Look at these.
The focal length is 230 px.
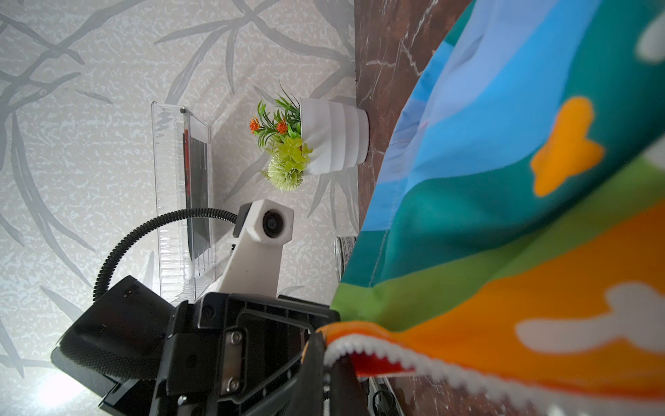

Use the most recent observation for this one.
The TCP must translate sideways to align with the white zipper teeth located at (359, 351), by 13 millimeters to the right.
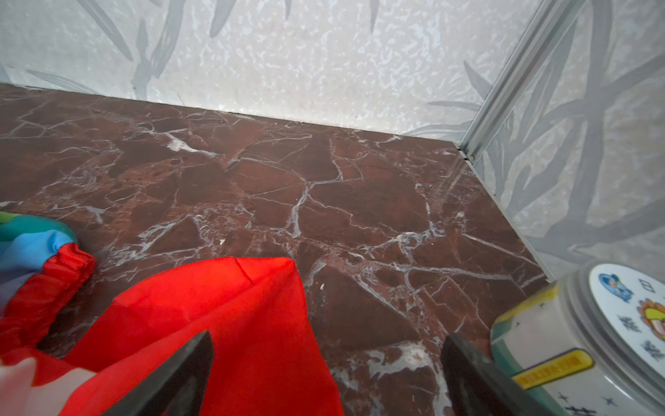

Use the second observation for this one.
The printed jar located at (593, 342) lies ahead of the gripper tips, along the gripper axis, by 20 millimeters.
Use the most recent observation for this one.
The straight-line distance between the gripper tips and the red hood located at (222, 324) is 77 millimeters.
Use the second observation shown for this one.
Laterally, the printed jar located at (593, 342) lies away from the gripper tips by 149 millimeters to the right.
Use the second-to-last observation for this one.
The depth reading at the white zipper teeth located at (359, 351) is 78 millimeters.
